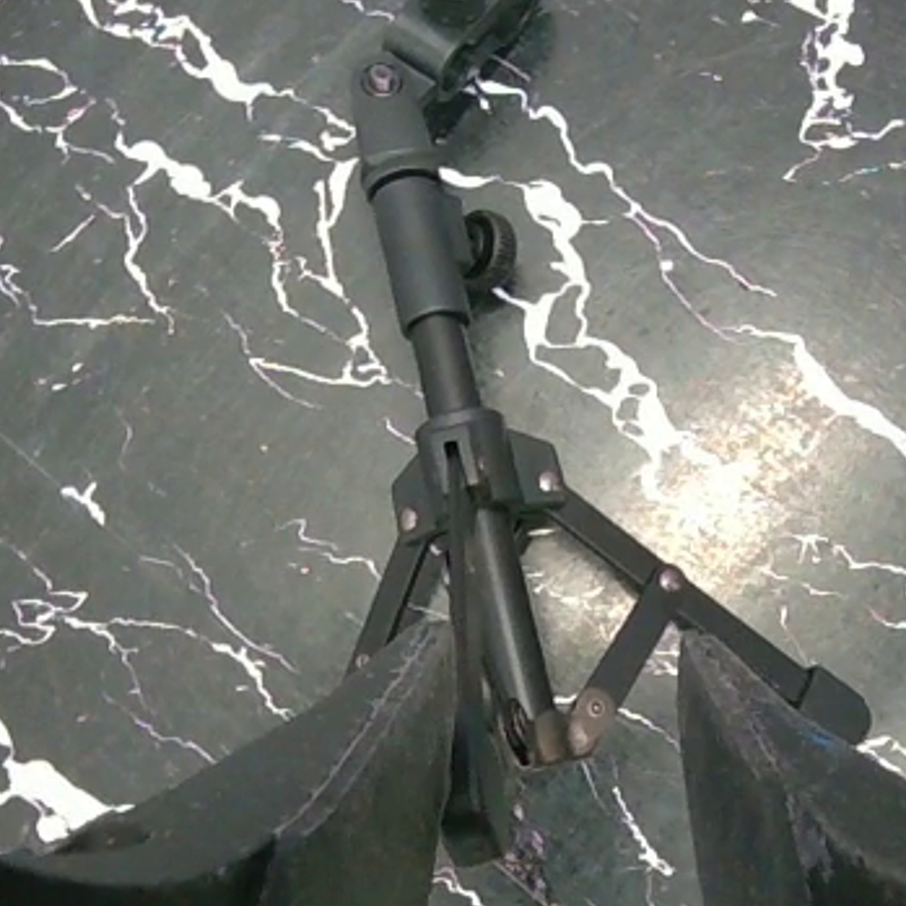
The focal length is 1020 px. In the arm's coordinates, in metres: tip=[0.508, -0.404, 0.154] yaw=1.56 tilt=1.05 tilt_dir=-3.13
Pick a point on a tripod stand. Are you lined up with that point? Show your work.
Tripod stand: pixel (476, 484)
Going straight down, the gripper lands at: (582, 675)
Gap right in the image ≈ -0.025 m
Gap up in the image ≈ 0.046 m
Image right, in the arm's axes = (cos(yaw), sin(yaw)) = (cos(1.56), sin(1.56)) = (0.011, 1.000)
Image up, in the arm's axes = (-sin(yaw), cos(yaw)) = (-1.000, 0.011)
Move = gap right × image right + gap up × image up = -0.025 × (0.011, 1.000) + 0.046 × (-1.000, 0.011) = (-0.046, -0.024) m
New position = tip + move = (0.508, -0.404) + (-0.046, -0.024) = (0.462, -0.428) m
Distance to move = √((-0.046)² + (-0.024)²) = 0.052 m
Lined up (within 0.02 m)? 0.052 ≥ 0.02, so no
